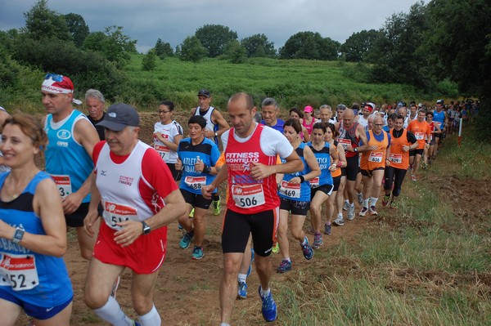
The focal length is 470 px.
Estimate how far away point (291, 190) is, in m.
6.922
